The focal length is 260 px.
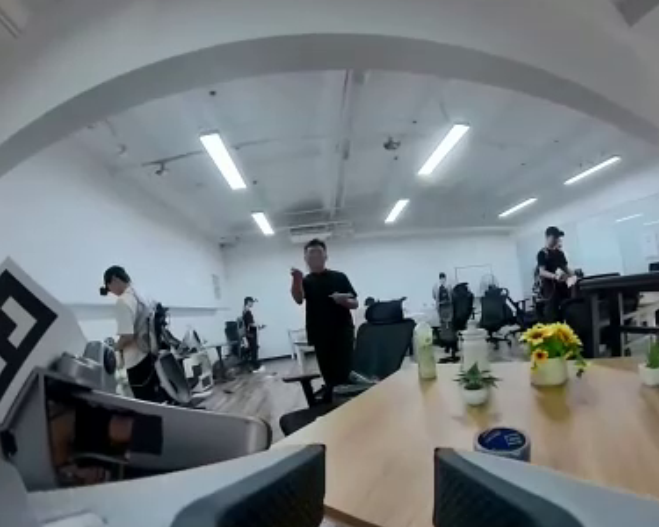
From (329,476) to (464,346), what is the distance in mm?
527

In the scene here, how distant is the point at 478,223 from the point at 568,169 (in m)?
2.276

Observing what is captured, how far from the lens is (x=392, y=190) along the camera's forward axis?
542.1 cm

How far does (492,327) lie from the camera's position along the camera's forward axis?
12.145 ft

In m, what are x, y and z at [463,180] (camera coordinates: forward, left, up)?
(4.944, -2.591, 1.775)

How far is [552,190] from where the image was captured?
4.444 metres

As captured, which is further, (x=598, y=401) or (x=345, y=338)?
(x=345, y=338)

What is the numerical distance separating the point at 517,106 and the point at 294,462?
4.401 meters

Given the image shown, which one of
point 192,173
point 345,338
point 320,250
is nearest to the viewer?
point 345,338

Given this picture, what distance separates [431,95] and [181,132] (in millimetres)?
3028

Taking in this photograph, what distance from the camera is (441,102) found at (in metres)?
3.093

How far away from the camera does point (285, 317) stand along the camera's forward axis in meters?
5.857

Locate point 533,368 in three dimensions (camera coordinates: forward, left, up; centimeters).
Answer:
(50.3, -50.4, -24.4)

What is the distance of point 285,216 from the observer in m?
6.241

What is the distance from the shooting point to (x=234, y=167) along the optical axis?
10.376 ft

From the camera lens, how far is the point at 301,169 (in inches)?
177.20

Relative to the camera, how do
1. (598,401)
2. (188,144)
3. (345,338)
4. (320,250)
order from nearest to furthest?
(598,401), (345,338), (320,250), (188,144)

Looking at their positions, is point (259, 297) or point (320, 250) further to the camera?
point (259, 297)

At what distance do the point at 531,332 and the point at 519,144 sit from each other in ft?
15.143

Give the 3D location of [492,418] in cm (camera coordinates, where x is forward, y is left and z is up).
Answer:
(42.3, -33.7, -31.8)

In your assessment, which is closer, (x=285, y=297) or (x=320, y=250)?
(x=320, y=250)

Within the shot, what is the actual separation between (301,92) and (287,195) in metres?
2.536

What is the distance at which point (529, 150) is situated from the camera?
378.8 centimetres
